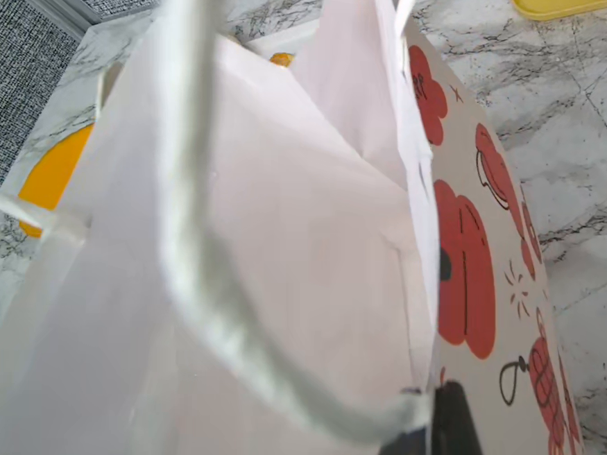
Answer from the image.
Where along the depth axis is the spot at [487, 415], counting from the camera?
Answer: Maybe 0.110 m.
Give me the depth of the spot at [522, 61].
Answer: I'd say 0.390 m.
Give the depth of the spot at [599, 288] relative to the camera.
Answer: Around 0.290 m.
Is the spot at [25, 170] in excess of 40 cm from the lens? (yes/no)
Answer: Yes
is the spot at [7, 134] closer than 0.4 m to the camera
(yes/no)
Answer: No
